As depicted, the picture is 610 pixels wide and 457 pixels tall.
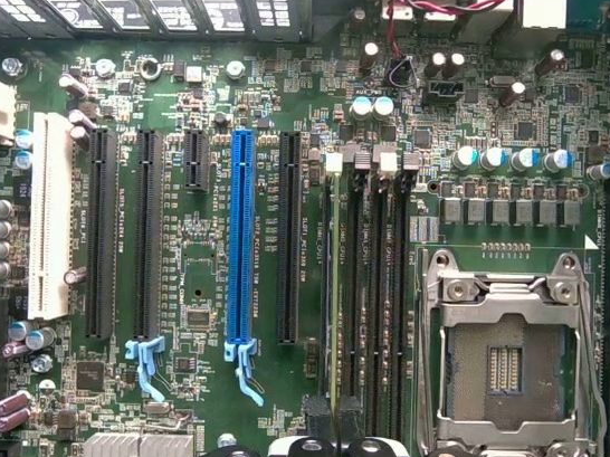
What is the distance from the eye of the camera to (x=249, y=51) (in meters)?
0.202

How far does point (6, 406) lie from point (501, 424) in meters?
0.215

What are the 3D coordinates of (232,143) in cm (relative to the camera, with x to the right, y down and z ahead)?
(-3.1, -3.6, 19.1)

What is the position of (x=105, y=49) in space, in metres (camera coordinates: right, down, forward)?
(-0.091, -0.081, 0.203)

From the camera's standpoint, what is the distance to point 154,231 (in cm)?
19.4

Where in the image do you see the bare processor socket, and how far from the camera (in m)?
(508, 362), 0.191 m

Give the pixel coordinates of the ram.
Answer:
[333,293]

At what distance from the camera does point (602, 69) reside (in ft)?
0.653

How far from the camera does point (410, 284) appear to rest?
19.5 cm

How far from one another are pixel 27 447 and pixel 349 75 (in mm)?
222

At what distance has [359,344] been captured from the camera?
19.3cm

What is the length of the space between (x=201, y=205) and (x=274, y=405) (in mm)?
95

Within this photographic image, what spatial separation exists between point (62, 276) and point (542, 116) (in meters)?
0.225

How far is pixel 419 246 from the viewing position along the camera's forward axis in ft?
0.644

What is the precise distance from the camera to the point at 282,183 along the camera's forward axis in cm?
19.2

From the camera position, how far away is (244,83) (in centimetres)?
20.1
